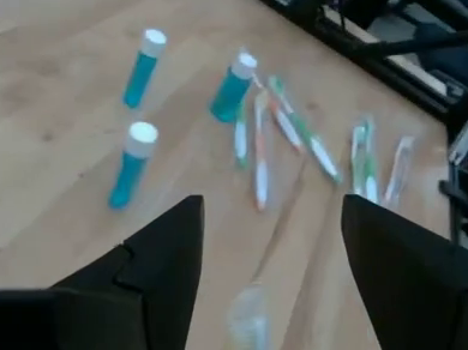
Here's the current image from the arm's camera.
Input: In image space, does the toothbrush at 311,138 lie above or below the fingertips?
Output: Above.
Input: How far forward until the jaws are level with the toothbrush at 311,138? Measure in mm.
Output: 415 millimetres.
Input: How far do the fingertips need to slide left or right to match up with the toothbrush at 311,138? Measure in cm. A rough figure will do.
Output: Right 9 centimetres.
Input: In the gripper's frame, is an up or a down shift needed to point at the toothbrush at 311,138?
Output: Down.
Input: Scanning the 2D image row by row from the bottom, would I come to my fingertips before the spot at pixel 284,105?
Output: Yes.
